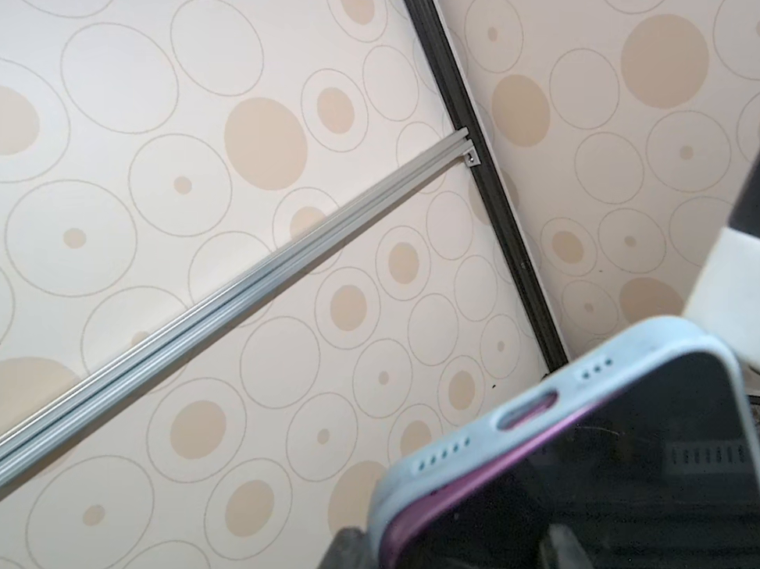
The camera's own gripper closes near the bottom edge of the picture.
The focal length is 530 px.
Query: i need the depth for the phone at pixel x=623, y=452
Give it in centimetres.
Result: 9.1 cm
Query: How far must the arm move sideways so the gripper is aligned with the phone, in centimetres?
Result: right: 3.1 cm
